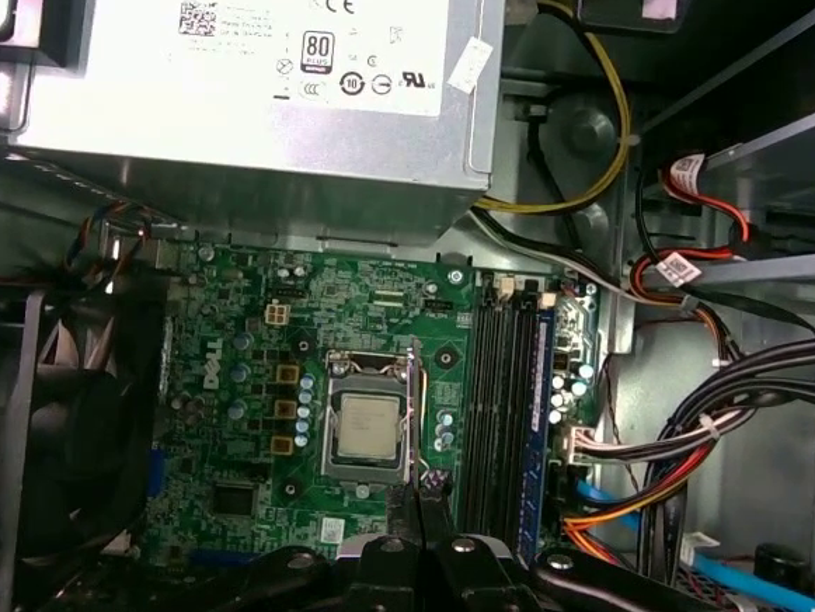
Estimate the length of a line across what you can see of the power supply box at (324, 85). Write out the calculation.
Physical size ≈ 13.6 cm
Edges: (4, 63), (497, 98)
Apparent size = sqrt((497 - 4)^2 + (98 - 63)^2) = 494 px
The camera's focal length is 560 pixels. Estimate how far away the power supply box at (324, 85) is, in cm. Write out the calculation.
Distance = focal length * physical size / apparent size = 560 * 13.6 / 494 = 15.4 cm
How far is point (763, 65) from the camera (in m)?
0.210
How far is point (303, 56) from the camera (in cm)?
15.4
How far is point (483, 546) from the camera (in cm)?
10.9
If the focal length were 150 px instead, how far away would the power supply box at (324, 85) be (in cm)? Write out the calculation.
Distance = focal length * physical size / apparent size = 150 * 13.6 / 494 = 4.1 cm
